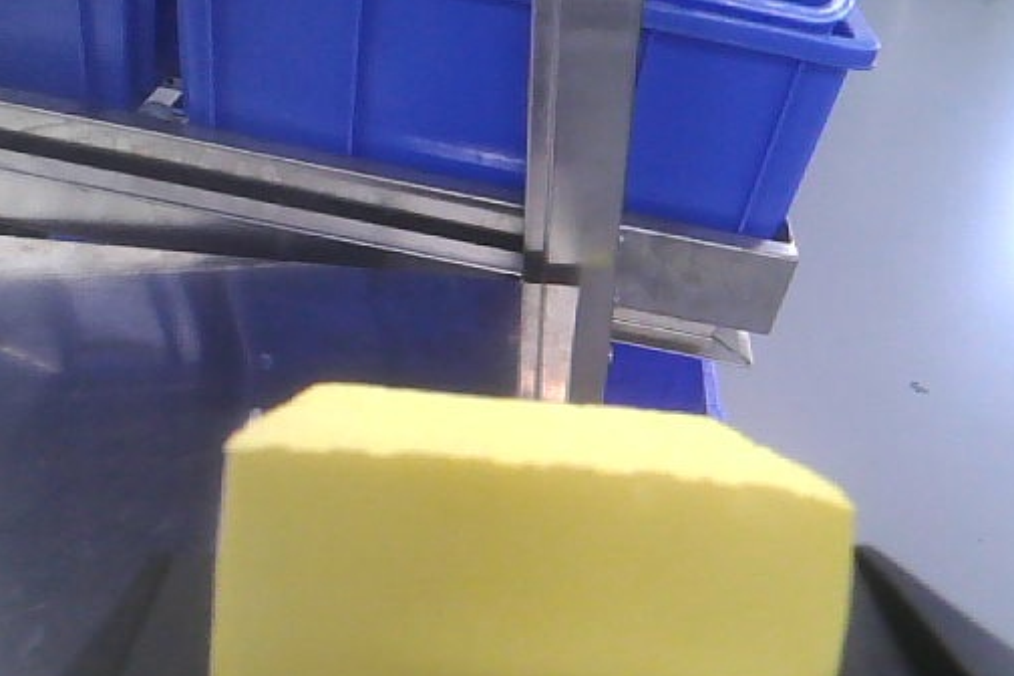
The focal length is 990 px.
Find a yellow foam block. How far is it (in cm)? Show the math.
Location: (522, 632)
Endpoints: (215, 619), (841, 654)
Span in the image = √((841 − 215)² + (654 − 619)²) = 627 px
Physical span ≈ 5.2 cm
Distance from the camera = focal length × physical span / span in the image = 990 × 5.2 / 627 = 8.2 cm
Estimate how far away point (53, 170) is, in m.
0.672
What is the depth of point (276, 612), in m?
0.081
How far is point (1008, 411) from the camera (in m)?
2.032
